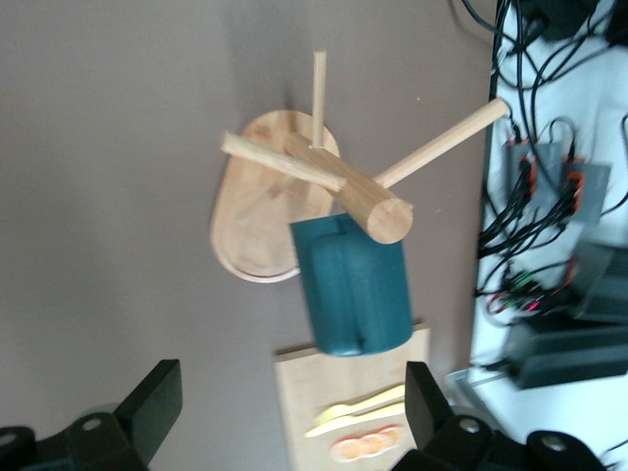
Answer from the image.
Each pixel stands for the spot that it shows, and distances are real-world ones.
**Question:** I'm wondering how far the spot at x=599, y=354 is from the spot at x=352, y=282. Round it.
**Answer:** 26 inches.

**Question:** Where along the depth axis is the spot at x=523, y=84, counting from the camera? Round it.
**Answer:** 20 inches.

**Question:** how far away is the spot at x=390, y=335 from the spot at x=96, y=164
Round it.
**Answer:** 14 inches.

